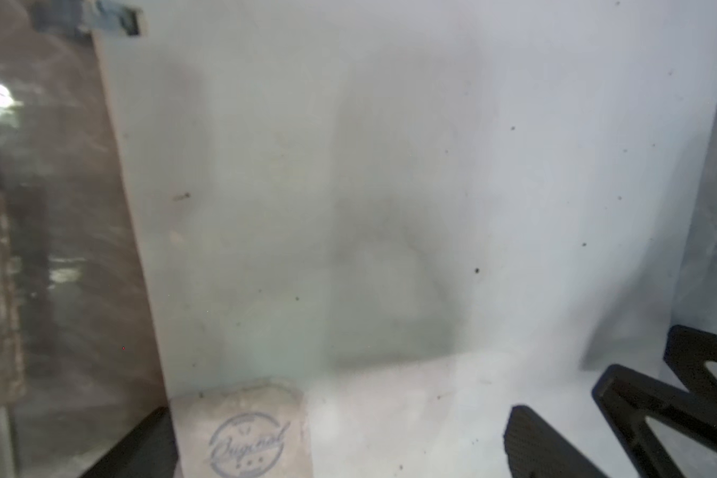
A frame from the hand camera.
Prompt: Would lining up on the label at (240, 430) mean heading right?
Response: No

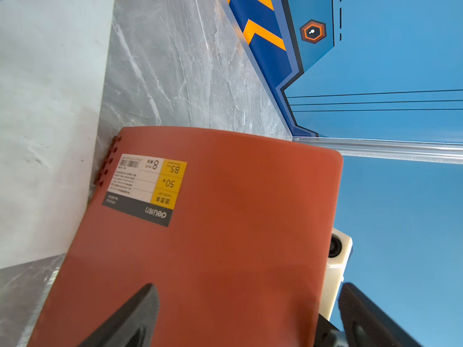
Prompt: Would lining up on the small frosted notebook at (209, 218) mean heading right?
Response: No

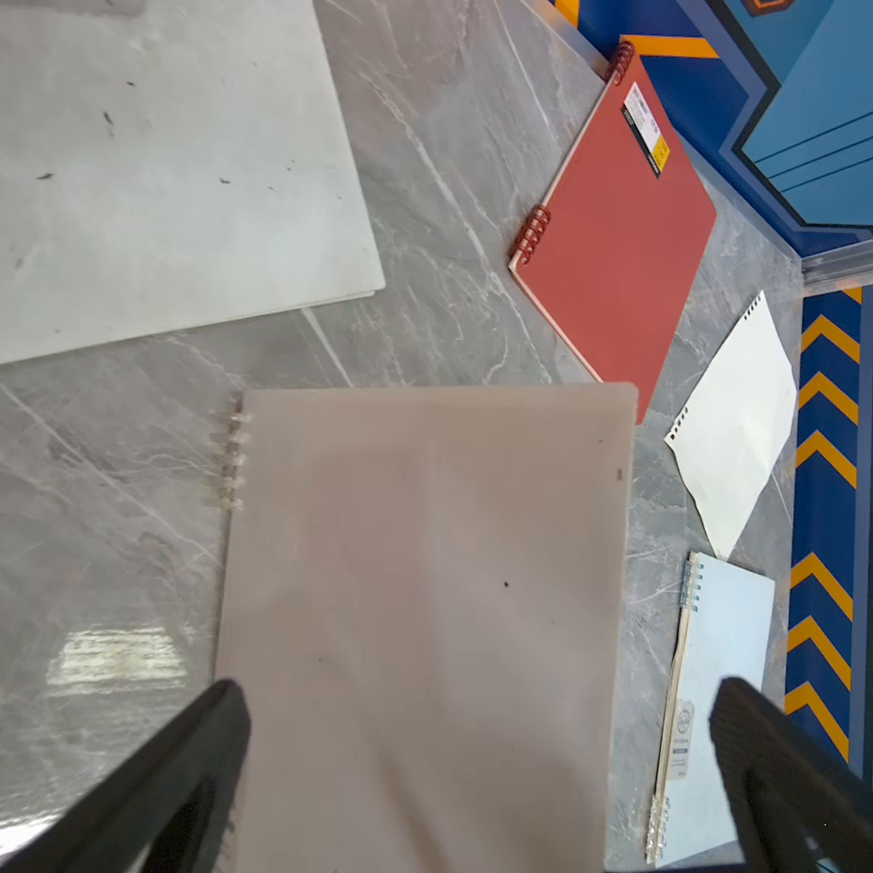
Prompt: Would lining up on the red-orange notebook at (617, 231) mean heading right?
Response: Yes

